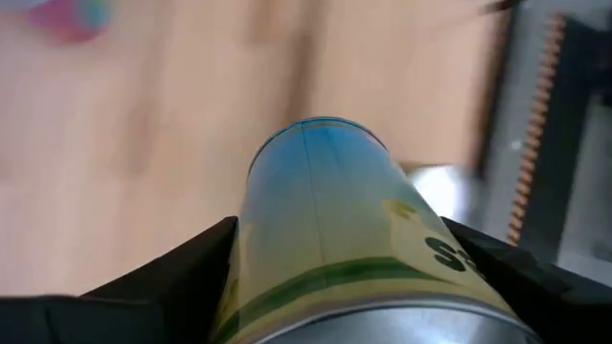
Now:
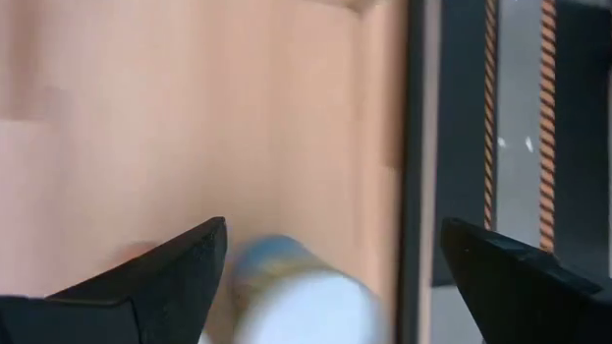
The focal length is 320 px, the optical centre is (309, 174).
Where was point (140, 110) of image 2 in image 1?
[364, 48]
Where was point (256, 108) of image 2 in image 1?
[429, 62]
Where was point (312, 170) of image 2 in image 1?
[453, 115]
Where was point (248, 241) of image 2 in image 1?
[408, 156]
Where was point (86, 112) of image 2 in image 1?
[333, 42]
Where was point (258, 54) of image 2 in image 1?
[437, 22]
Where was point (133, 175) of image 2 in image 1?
[352, 94]
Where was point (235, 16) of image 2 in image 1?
out of view
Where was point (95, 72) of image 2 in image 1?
[342, 13]
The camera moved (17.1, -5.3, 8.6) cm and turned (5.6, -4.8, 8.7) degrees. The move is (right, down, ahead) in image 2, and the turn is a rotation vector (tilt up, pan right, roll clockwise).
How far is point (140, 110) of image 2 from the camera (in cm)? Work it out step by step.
Same point in image 1: (364, 48)
Lens distortion: small
With the camera's turn undone = (364, 48) rotated by (-5.6, 4.8, -8.7) degrees = (372, 73)
Disparity in x = 372 - 140 = 232 px
Pixels from centre = 372 - 309 = 63 px
Depth = (focal length * move right - pixels from centre * move ahead) / disparity = (320 * 17.1 - 63 * 8.6) / 232 = (5472 - 541.8) / 232 = 4930.2 / 232 = 21.3 cm
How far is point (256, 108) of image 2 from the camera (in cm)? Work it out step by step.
Same point in image 1: (429, 62)
Lens distortion: small
With the camera's turn undone = (429, 62) rotated by (-5.6, 4.8, -8.7) degrees = (440, 74)
Disparity in x = 440 - 256 = 184 px
Pixels from centre = 440 - 309 = 131 px
Depth = (focal length * move right - pixels from centre * move ahead) / disparity = (320 * 17.1 - 131 * 8.6) / 184 = (5472 - 1126.6) / 184 = 4345.4 / 184 = 23.6 cm
